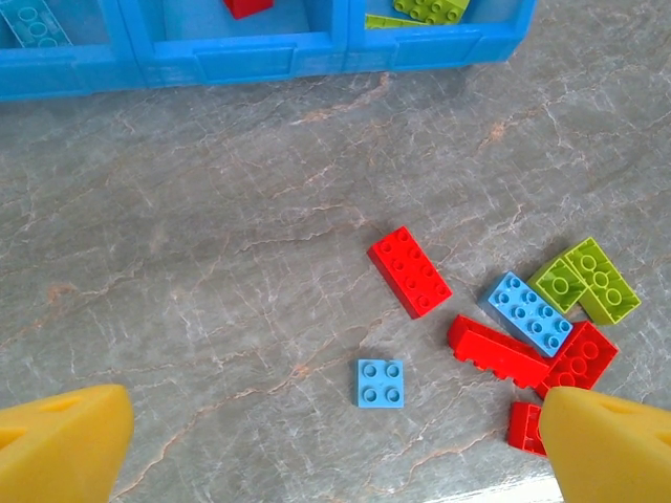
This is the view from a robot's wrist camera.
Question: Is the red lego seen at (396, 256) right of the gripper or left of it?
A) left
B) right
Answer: B) right

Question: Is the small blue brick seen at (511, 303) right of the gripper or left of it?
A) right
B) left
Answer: A) right

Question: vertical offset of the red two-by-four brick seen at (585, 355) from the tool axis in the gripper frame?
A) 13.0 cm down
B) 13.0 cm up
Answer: A) 13.0 cm down

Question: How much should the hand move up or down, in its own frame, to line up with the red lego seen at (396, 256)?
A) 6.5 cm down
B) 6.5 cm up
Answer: A) 6.5 cm down

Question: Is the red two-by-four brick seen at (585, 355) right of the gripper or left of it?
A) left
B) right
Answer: B) right

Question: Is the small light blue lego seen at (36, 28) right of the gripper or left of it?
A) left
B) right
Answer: A) left

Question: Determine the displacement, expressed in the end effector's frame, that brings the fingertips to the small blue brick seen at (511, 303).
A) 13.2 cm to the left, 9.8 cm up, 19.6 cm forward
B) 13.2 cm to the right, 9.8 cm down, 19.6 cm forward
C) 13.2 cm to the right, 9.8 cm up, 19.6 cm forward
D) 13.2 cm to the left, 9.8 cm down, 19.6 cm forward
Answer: B) 13.2 cm to the right, 9.8 cm down, 19.6 cm forward

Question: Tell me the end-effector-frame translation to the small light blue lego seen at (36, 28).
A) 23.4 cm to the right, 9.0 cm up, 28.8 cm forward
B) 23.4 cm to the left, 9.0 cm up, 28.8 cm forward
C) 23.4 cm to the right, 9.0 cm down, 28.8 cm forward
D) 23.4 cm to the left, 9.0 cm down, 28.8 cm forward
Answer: B) 23.4 cm to the left, 9.0 cm up, 28.8 cm forward

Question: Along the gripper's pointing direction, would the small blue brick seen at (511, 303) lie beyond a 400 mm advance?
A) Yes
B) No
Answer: B) No

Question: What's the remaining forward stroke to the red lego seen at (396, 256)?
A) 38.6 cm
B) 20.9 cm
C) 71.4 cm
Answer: B) 20.9 cm

